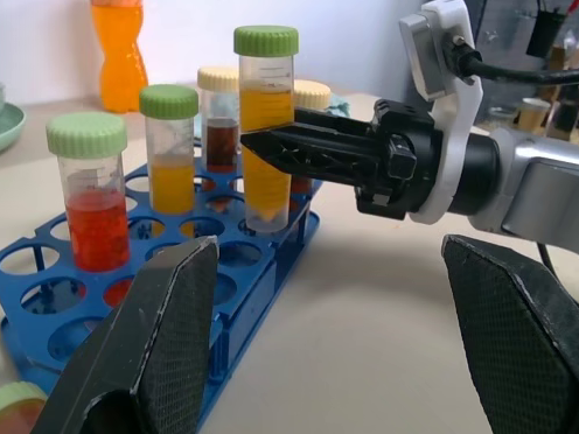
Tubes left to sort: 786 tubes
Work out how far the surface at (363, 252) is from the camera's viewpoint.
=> Maybe 13.9 in.
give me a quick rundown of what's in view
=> A robot arm with a black gripper is holding a capped tube of orange liquid over a blue rack on a pale table. Other capped tubes with red and yellow-orange liquid sit in the rack, and an orange bottle stands behind it. Two dark gripper fingers show at the bottom of the view.
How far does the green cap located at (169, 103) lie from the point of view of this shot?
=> The camera is 10.0 in from the green cap located at (169, 103).
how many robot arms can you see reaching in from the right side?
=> There is one robot arm reaching in from the right.
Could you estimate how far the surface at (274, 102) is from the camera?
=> About 9.0 in from the camera.
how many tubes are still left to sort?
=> There are 786 tubes left to sort.
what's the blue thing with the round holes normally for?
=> Holding tubes upright.
